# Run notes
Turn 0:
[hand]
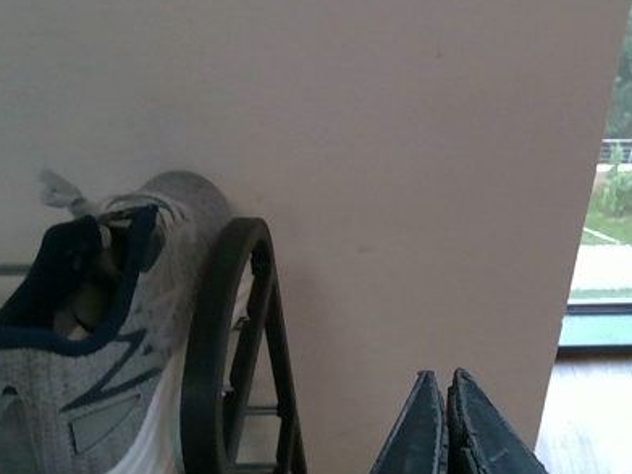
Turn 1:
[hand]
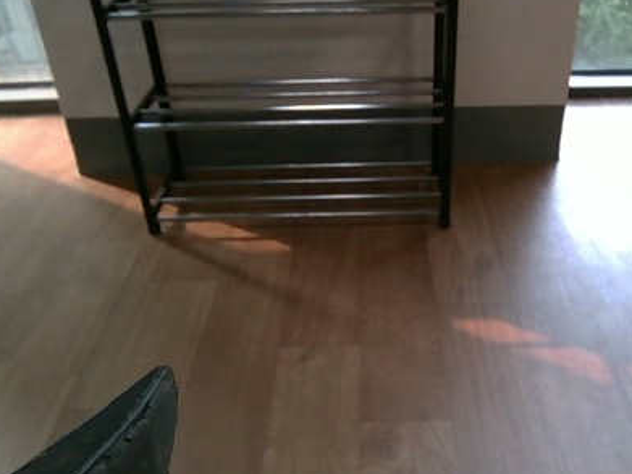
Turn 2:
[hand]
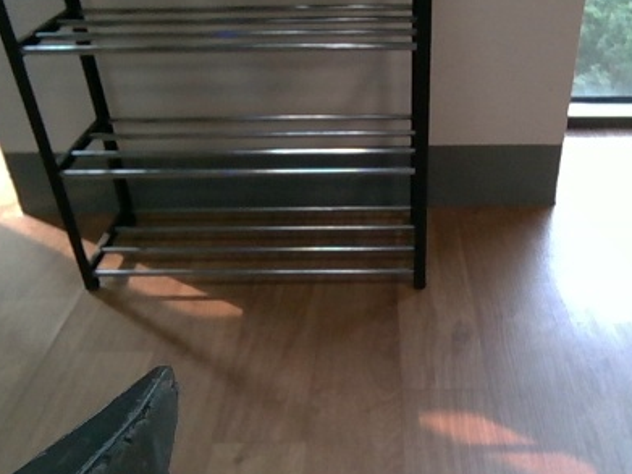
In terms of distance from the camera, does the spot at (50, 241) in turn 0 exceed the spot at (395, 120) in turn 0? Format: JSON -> {"value": false}
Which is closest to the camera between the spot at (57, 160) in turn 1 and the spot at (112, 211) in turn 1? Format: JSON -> {"value": "spot at (112, 211) in turn 1"}
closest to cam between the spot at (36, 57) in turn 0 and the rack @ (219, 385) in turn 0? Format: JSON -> {"value": "rack @ (219, 385) in turn 0"}
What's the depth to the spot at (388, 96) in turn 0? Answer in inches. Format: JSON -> {"value_in": 16.2}
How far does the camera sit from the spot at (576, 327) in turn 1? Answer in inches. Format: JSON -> {"value_in": 32.8}
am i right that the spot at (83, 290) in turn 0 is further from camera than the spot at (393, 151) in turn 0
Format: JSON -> {"value": false}
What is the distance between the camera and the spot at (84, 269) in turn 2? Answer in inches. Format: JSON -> {"value_in": 39.2}
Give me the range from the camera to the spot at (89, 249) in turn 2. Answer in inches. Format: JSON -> {"value_in": 42.5}
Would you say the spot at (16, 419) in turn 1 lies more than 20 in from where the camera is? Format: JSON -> {"value": true}
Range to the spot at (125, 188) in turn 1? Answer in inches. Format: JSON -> {"value_in": 50.0}
